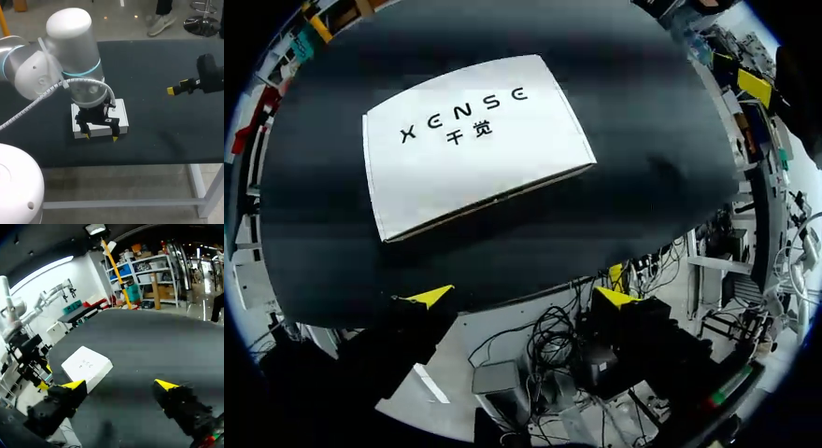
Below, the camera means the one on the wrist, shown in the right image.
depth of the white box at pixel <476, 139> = 14.8 centimeters.
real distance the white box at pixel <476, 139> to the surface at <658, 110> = 28.4 centimeters.
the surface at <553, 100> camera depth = 15.8 centimeters.
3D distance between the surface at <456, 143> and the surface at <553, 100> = 9.6 centimeters.
